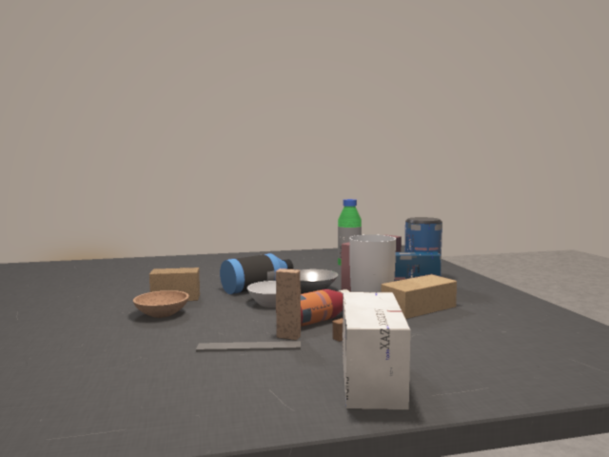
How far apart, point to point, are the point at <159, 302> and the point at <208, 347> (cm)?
20.1 cm

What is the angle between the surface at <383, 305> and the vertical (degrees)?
90 deg

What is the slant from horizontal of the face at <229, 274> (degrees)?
90 deg

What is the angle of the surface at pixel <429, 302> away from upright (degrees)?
0 deg

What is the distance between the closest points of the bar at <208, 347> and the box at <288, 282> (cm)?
1.1 cm

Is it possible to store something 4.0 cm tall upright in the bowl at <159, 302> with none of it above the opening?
nope

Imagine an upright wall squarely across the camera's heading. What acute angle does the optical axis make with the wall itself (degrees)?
82 deg

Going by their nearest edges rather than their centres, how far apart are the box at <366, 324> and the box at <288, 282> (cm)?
7.6 cm

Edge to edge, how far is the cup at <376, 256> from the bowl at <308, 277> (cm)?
3.7 cm

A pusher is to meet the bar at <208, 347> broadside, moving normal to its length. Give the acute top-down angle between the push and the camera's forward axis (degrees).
2 deg

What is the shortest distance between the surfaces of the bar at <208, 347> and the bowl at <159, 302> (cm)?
11.3 cm

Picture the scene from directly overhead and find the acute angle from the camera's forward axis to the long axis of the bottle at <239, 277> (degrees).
53 deg

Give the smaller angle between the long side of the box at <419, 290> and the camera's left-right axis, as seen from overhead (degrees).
32 deg

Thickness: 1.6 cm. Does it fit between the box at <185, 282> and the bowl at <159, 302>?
yep

